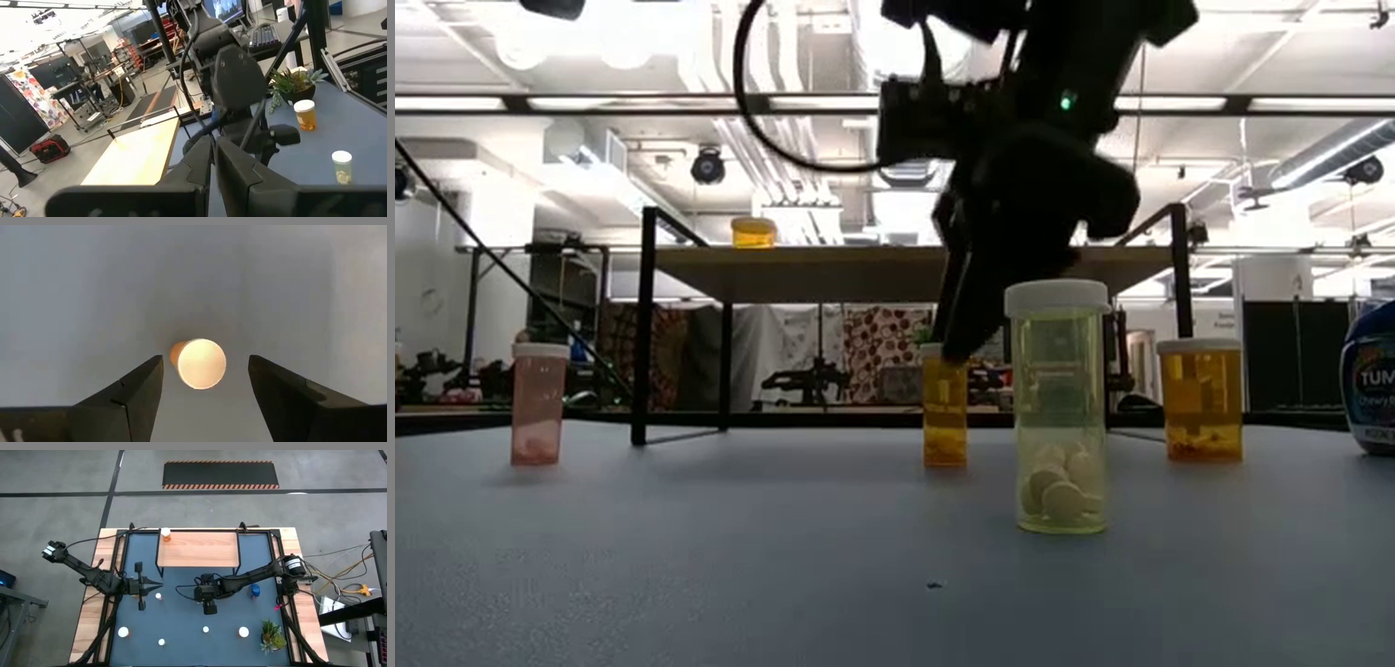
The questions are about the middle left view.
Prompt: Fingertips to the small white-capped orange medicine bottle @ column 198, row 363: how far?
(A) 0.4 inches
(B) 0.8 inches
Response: A

